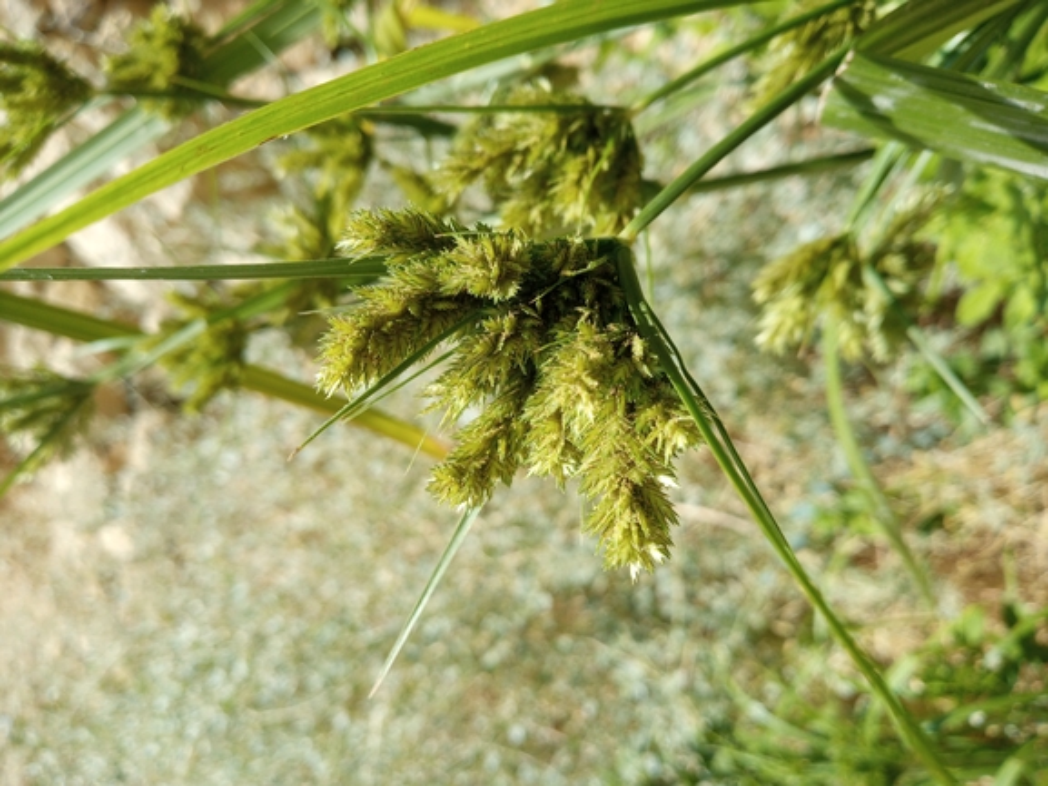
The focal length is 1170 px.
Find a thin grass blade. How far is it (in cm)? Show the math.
Position in the image: (427, 592)
Edges: (369, 697), (478, 507)
Apparent span = √((478 − 369)² + (697 − 507)²) = 219 px
Actual span ≈ 2.4 cm
Depth = focal length × actual span ÷ apparent span = 1170 × 2.4 ÷ 219 = 12.8 cm
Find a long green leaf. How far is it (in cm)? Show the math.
Position in the image: (761, 507)
Edges: (616, 256), (939, 783)
Apparent span = √((939 − 616)² + (783 − 256)²) = 618 px
Actual span ≈ 6.5 cm
Depth = focal length × actual span ÷ apparent span = 1170 × 6.5 ÷ 618 = 12.3 cm
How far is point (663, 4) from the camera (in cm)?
13.8
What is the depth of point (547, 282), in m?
0.132
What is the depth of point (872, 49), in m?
0.148
